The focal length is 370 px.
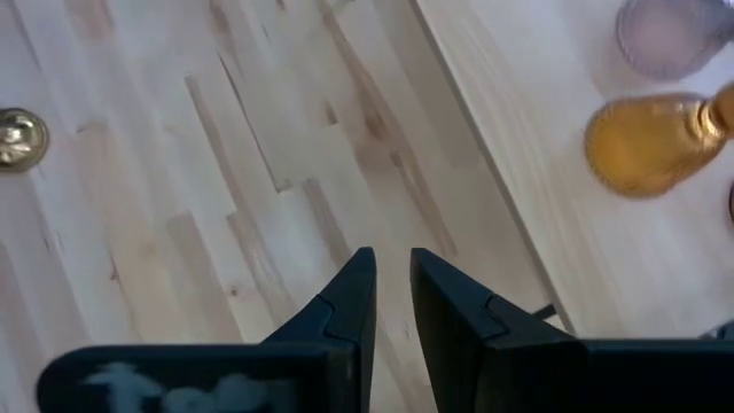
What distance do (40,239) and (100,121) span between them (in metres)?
0.132

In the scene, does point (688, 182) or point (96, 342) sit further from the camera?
point (96, 342)

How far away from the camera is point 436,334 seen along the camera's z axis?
8.5 cm

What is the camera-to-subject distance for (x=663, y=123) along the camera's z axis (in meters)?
0.211

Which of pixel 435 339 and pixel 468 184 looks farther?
pixel 468 184

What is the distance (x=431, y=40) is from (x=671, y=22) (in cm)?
15.1

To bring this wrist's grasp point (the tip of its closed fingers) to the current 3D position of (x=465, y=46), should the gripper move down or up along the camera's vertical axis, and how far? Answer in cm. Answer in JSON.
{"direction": "up", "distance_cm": 12.6}

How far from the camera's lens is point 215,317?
365 mm

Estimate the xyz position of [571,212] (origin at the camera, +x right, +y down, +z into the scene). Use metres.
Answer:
(0.134, 0.006, 0.240)

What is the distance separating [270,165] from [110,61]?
0.206 m

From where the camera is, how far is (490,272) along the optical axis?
1.243 feet

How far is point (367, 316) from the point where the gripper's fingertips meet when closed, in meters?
0.042

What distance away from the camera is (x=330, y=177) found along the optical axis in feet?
1.269

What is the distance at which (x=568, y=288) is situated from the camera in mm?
234

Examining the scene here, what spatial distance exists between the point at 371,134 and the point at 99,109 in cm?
28.5

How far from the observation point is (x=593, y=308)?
0.231m

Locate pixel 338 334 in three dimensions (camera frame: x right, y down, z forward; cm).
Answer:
(-0.4, 2.1, 6.0)

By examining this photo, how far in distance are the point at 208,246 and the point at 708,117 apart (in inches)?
15.42

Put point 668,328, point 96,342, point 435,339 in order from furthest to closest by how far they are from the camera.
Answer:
point 96,342 > point 668,328 > point 435,339

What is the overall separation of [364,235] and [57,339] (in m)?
0.313

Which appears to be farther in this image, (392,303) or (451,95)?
(451,95)

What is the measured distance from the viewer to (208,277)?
370 mm

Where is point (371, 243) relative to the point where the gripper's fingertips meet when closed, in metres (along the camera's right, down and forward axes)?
(-0.004, 0.022, 0.270)

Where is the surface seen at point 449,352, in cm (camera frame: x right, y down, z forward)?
(1.7, 3.1, 7.7)

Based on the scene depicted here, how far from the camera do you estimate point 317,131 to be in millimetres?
393

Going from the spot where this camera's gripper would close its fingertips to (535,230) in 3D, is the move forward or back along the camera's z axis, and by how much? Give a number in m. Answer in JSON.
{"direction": "forward", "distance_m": 0.129}

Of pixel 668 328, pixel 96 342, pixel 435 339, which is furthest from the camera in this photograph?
pixel 96 342
